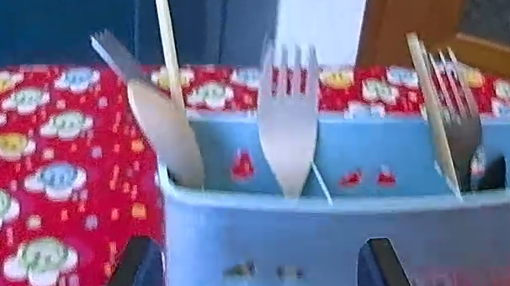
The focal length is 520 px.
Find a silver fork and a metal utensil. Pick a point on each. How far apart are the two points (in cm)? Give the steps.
Silver fork: at (460, 113), depth ~ 23.3 cm
Metal utensil: at (287, 95), depth ~ 21.6 cm
Difference in the image plane ~ 8.3 cm
Depth difference = 23.3 - 21.6 = 1.7 cm
Distance = sqrt(difference in the image plane**2 + depth difference**2) = sqrt(8.3**2 + 1.7**2) = 8.5 cm
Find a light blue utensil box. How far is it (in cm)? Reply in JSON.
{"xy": [259, 269], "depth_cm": 17.6}
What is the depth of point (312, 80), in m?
0.216
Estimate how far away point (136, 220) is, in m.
0.300
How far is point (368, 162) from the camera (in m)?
0.235
